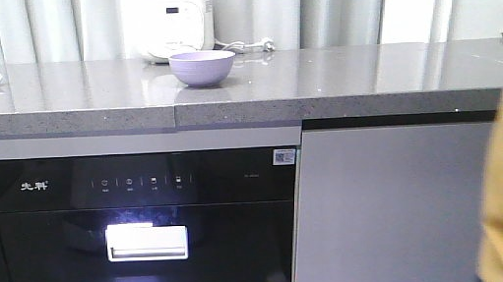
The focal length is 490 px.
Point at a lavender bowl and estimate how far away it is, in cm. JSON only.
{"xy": [195, 68], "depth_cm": 92.8}
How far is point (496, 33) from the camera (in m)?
1.383
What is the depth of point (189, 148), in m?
0.895
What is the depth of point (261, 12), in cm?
138.2
